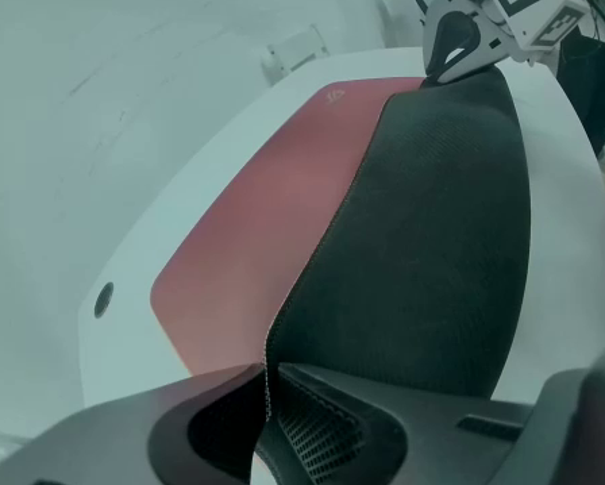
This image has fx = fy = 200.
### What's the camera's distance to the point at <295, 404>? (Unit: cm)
around 8 cm

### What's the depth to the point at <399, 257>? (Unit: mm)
around 130 mm

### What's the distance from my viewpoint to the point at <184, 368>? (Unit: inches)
around 5 in

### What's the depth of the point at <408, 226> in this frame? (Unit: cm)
around 14 cm

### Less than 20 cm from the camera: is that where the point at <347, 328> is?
yes

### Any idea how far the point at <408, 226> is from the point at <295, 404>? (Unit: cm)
around 13 cm

